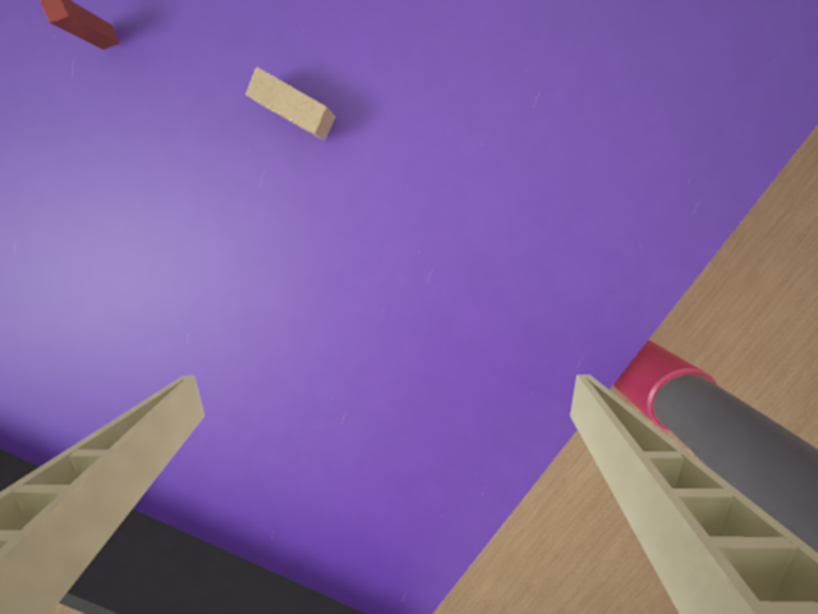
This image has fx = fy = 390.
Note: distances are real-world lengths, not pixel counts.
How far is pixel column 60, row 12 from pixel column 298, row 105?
21.7 centimeters
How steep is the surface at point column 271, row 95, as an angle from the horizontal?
0°
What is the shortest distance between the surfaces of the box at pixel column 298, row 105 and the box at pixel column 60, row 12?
15.7 centimeters
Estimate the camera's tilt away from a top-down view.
15°
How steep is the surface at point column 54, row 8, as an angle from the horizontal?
0°
